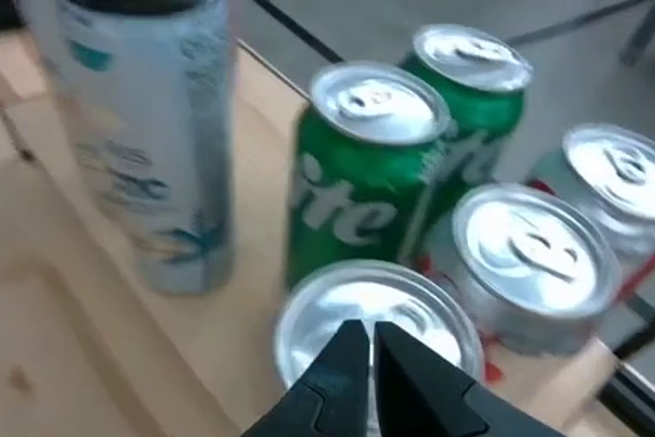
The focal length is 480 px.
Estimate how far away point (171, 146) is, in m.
0.185
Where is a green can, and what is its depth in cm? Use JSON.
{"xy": [375, 118], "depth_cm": 18.6}
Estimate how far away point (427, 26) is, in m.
2.394
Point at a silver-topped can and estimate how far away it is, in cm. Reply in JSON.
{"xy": [612, 173], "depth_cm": 18.5}
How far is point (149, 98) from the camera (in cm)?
16.7
